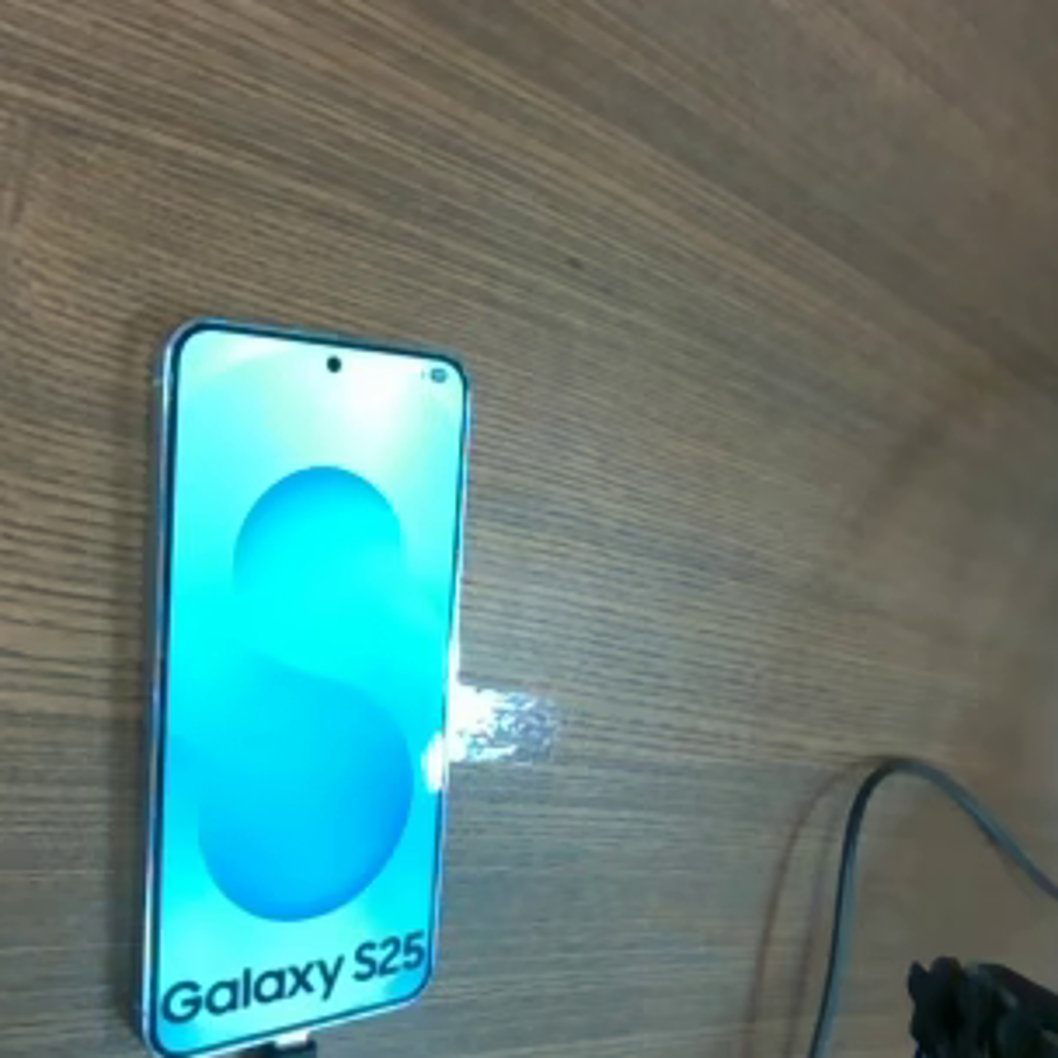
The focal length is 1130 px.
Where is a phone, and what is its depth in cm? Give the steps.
Pixel: (308, 419)
Edge pixels: (293, 1032), (317, 336)
Span in pixels = √((317 − 293)² + (1032 − 336)²) = 696 px
Real span ≈ 14.4 cm
Distance from the camera = focal length × real span / span in pixels = 1130 × 14.4 / 696 = 23.4 cm
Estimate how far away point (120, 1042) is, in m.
0.23
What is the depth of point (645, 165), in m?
0.28
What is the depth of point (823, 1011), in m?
0.38
